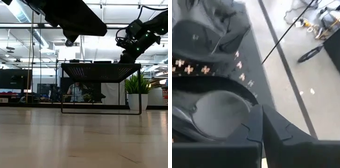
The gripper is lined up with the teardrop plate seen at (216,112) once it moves 3.7 centimetres to the left and 1.3 centimetres down.
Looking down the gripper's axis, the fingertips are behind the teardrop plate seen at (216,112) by 1.9 centimetres.
